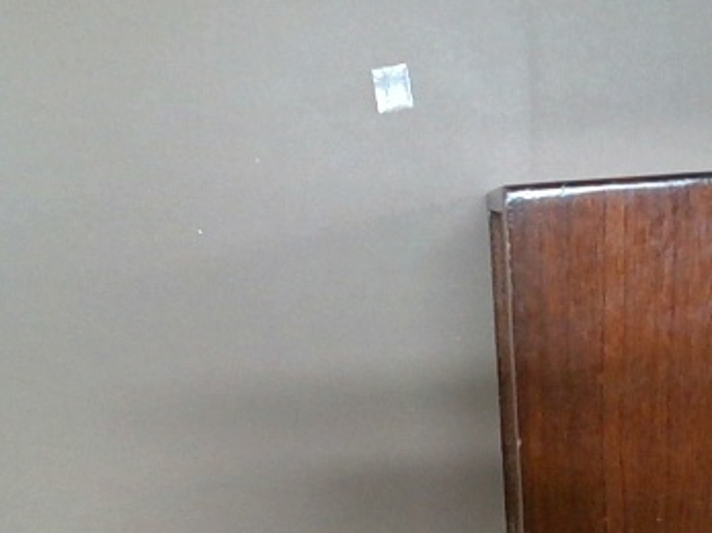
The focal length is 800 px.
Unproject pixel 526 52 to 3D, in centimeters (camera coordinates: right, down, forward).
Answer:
(11.5, -14.4, 53.8)

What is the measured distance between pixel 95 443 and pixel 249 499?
12.0 centimetres

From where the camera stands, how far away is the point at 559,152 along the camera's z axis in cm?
53.9

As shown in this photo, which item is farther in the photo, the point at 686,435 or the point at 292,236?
the point at 292,236

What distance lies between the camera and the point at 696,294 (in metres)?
0.33

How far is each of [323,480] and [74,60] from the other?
34.2cm

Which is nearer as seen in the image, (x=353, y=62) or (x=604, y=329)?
(x=604, y=329)

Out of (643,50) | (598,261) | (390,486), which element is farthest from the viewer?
(390,486)

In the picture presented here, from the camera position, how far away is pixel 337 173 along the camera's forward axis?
1.830 feet

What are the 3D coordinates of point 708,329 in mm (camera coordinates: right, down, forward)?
(153, 27, 333)

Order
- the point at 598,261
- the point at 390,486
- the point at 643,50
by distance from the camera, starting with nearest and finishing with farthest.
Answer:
the point at 598,261 → the point at 643,50 → the point at 390,486

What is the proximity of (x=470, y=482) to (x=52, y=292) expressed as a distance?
33.1cm

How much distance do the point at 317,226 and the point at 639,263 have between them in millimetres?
272

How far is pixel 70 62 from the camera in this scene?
0.57m

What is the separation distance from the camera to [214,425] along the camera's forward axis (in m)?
0.58

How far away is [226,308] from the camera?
57.3cm

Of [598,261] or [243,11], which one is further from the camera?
[243,11]

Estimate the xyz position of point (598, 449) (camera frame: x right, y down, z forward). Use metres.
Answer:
(0.108, 0.082, 0.342)

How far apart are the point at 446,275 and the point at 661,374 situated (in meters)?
0.23

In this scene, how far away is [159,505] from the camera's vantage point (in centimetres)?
58.9

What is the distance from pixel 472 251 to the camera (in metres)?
0.55

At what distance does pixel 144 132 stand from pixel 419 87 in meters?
0.19

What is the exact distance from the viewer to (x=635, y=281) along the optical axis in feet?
1.10
